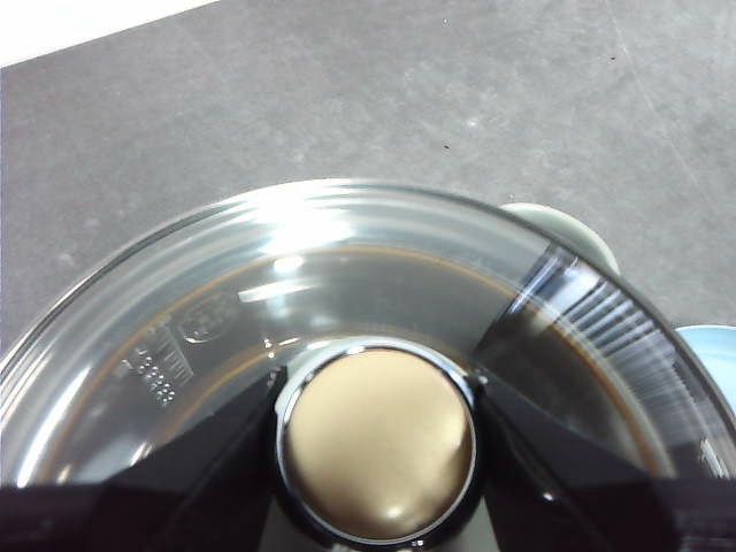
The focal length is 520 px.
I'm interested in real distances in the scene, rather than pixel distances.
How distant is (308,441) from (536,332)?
95 millimetres

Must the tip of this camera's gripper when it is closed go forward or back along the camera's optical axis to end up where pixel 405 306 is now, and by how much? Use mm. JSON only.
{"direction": "forward", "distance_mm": 47}

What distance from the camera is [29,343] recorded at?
158 mm

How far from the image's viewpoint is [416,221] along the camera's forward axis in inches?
7.04

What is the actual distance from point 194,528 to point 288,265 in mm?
109

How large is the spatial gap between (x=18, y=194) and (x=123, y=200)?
8.0 centimetres

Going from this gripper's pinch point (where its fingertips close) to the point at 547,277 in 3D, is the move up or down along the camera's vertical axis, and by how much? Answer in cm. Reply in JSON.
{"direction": "up", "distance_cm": 2.7}

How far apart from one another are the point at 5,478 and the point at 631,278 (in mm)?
376

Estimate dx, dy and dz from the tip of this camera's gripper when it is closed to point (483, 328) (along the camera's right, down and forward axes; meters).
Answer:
(0.036, -0.010, 0.041)

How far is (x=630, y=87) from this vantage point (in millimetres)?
505

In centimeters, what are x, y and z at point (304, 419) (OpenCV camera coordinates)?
(-1.4, 2.7, 10.0)

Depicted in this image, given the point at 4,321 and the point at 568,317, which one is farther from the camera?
the point at 4,321

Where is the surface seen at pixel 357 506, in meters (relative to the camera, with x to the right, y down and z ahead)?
(-0.003, 0.041, 0.093)

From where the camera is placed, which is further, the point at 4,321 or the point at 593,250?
the point at 4,321

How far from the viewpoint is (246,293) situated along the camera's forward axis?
0.18 meters

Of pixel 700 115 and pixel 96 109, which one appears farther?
pixel 700 115

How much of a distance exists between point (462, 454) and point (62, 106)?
0.48 metres

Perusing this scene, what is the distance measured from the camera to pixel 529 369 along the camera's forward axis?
16.8 cm

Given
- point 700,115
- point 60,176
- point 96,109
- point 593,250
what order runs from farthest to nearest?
point 700,115 → point 96,109 → point 60,176 → point 593,250

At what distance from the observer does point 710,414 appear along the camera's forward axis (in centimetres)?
14.6

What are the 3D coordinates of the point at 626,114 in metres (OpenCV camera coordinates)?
(0.229, -0.149, 0.482)

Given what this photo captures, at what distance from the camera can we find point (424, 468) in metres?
0.10

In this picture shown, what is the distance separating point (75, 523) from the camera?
5.2cm

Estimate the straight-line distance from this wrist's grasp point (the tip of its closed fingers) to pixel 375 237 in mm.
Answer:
61

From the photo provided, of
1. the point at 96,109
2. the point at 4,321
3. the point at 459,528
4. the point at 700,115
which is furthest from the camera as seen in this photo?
the point at 700,115

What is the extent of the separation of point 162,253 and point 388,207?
76mm

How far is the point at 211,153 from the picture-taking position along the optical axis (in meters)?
0.42
